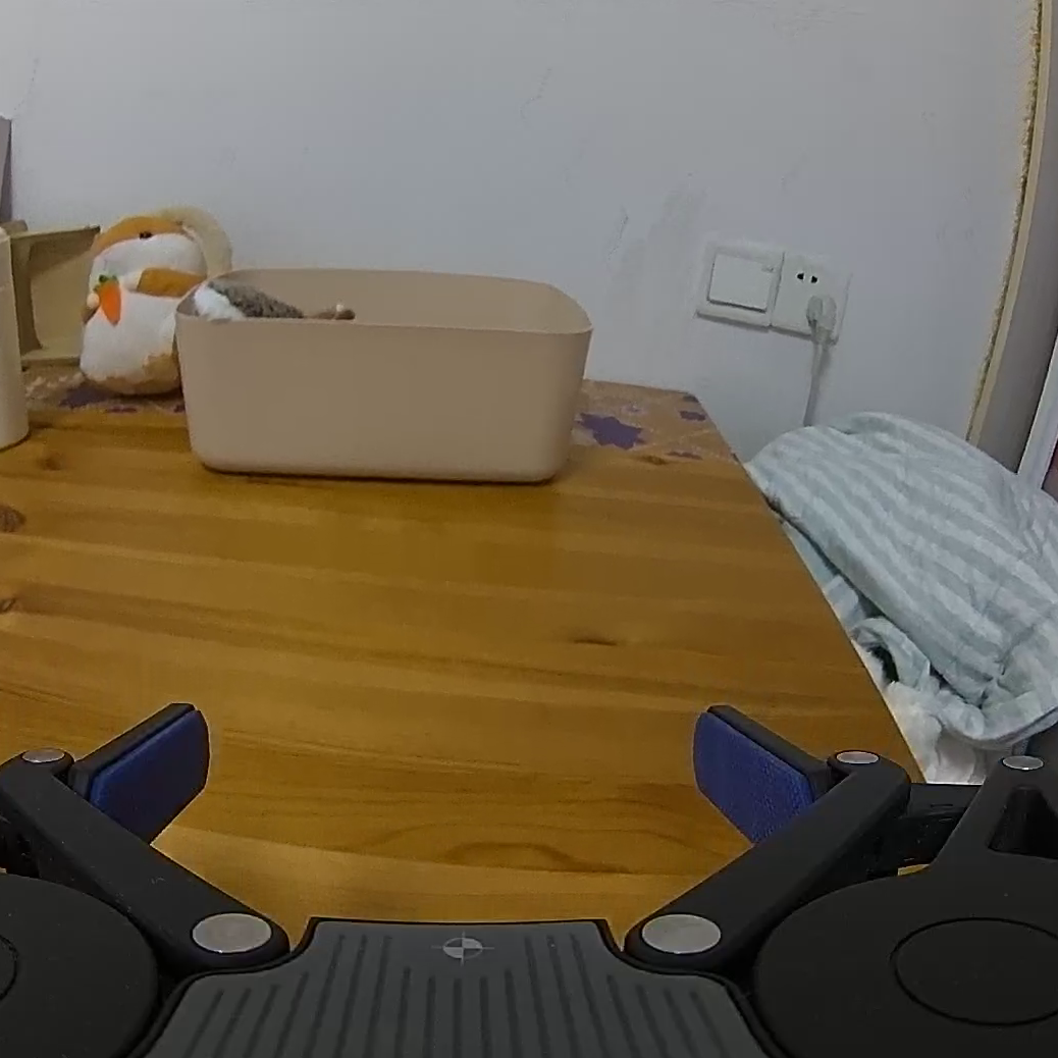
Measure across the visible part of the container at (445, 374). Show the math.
Actual size ≈ 27.5 cm
Edge pixels: (181, 366), (581, 381)
Size in pixels = √((581 − 181)² + (381 − 366)²) = 400 px
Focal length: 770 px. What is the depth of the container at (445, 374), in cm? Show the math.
Distance = focal length × actual size / size in pixels = 770 × 27.5 / 400 = 52.9 cm
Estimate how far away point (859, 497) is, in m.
0.575
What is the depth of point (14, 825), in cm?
7.5
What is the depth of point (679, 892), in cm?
25.8
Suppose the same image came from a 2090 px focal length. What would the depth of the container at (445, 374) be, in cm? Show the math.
Distance = focal length × actual size / size in pixels = 2090 × 27.5 / 400 = 143.7 cm
